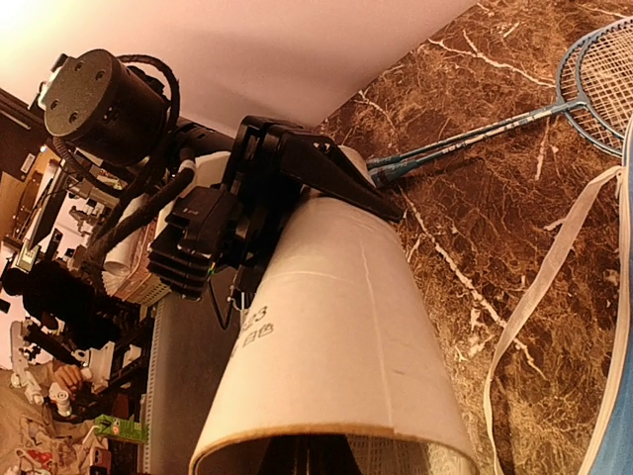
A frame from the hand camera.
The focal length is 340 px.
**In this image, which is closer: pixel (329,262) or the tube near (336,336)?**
Going with the tube near (336,336).

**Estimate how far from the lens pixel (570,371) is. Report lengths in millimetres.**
Roughly 192 millimeters.

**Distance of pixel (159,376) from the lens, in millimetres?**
About 653 millimeters.

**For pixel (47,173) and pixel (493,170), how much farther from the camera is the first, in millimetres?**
3093 millimeters more distance.

